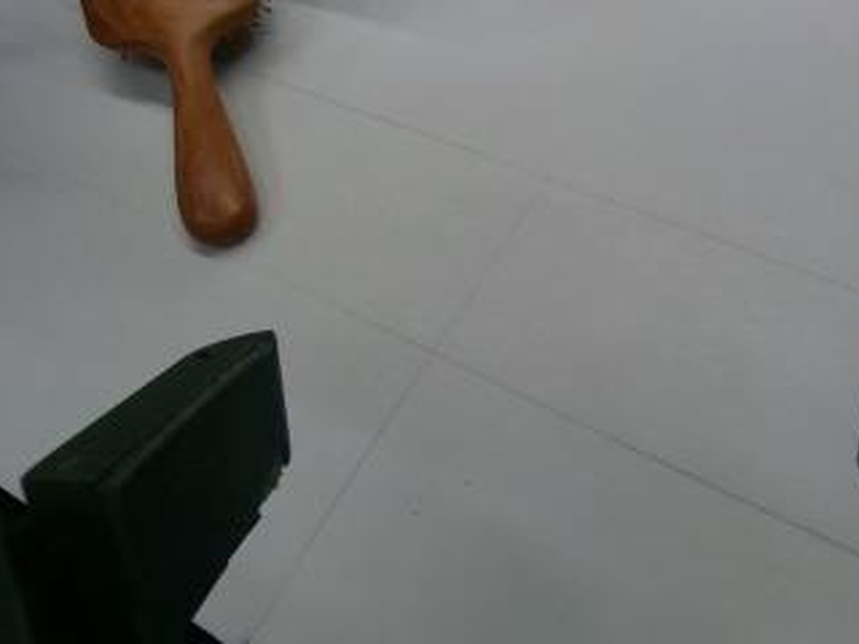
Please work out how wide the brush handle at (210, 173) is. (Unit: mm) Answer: 23 millimeters wide.
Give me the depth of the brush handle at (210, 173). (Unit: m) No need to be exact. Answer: Roughly 0.23 meters.
